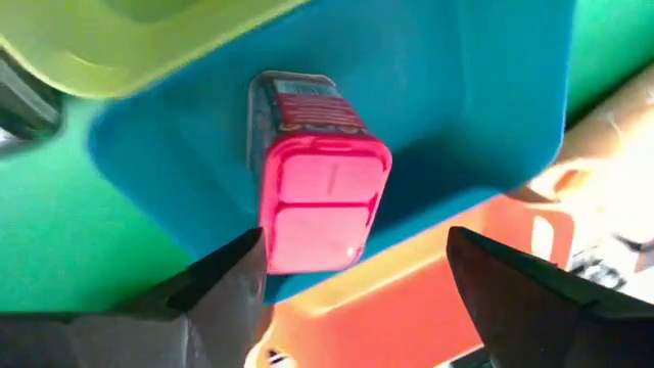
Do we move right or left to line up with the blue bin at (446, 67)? Right.
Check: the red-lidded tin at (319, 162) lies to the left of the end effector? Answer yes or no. yes
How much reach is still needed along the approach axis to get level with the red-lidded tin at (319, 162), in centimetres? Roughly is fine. Still 2 cm.
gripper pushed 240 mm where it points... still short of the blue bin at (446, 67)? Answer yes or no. no
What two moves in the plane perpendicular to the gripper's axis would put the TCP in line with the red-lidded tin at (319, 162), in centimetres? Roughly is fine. The gripper should go 2 cm left and 2 cm up.
